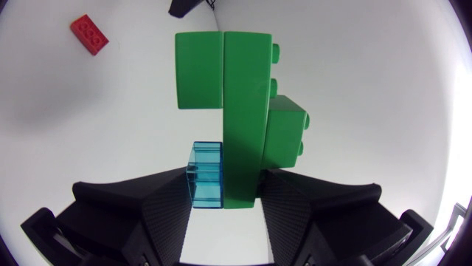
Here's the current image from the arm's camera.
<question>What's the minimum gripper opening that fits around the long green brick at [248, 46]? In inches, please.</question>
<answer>The width of the long green brick at [248, 46] is 1.0 in.</answer>
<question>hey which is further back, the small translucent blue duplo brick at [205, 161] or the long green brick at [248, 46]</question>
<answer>Of the pair the small translucent blue duplo brick at [205, 161] and the long green brick at [248, 46], the one farther out is the small translucent blue duplo brick.</answer>
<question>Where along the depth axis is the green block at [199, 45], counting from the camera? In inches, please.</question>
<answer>From the viewpoint of this photo, the green block at [199, 45] is 3.1 in away.</answer>
